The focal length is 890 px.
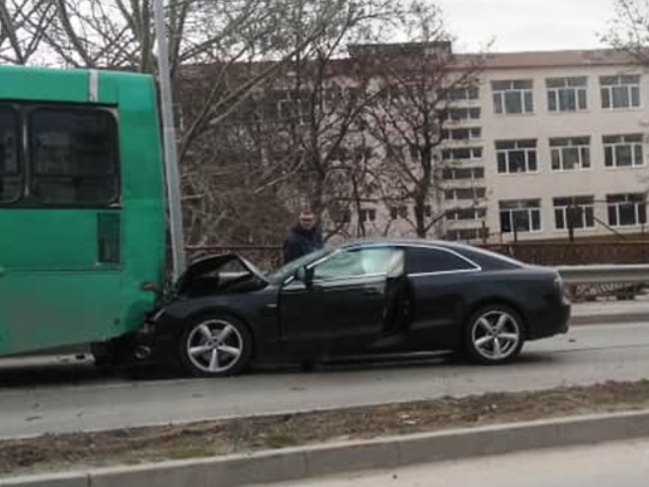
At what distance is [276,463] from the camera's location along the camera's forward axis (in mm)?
5448

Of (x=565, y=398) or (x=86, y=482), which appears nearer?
(x=86, y=482)

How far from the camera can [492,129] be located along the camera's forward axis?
5975 cm

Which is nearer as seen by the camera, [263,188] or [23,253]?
[23,253]

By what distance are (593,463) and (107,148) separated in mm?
5568

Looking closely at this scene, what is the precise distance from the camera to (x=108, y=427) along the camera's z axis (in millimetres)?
6896

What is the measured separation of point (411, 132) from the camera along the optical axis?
37.8 metres

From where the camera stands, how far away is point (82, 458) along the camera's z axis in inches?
217

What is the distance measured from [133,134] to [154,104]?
468mm

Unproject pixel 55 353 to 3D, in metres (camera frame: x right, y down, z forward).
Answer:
(-2.69, 1.10, 8.85)

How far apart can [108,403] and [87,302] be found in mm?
1223

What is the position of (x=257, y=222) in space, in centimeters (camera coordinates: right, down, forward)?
(-171, -53, 2258)

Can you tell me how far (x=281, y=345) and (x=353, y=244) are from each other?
141cm

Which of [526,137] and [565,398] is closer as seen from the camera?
[565,398]

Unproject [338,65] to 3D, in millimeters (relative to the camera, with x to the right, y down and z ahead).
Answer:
(498, -6430, 32239)

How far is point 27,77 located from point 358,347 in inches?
173

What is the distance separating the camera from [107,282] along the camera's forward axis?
8897 mm

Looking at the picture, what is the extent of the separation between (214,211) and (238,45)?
4097 mm

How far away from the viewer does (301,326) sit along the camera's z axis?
31.1 ft

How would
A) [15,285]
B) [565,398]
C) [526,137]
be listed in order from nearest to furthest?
[565,398] → [15,285] → [526,137]

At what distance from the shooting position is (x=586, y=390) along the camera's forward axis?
7.58 metres

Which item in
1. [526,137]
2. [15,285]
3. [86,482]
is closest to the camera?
[86,482]

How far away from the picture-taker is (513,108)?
59.7 metres
